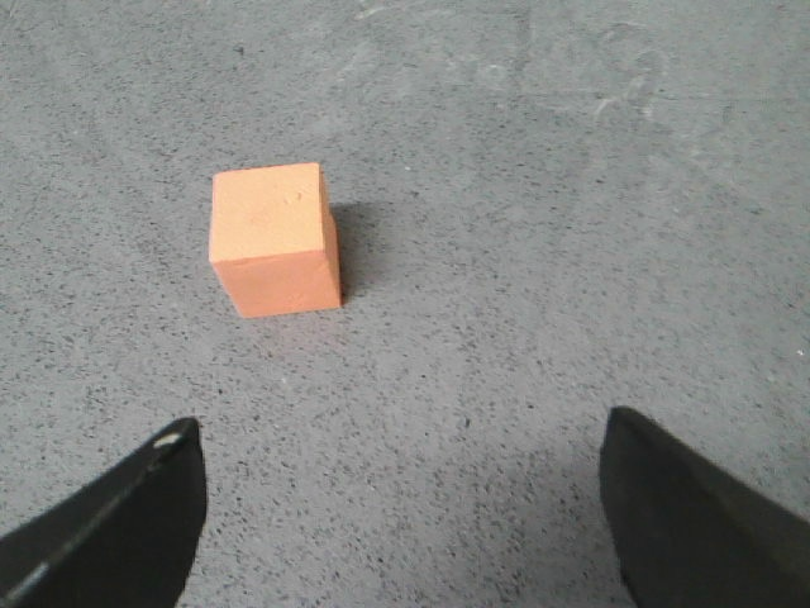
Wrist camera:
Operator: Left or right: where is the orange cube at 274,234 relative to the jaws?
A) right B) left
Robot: B)
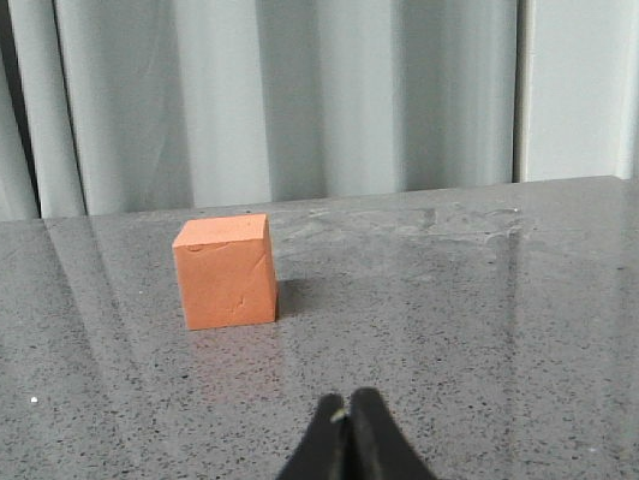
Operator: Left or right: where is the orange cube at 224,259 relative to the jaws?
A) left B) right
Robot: A)
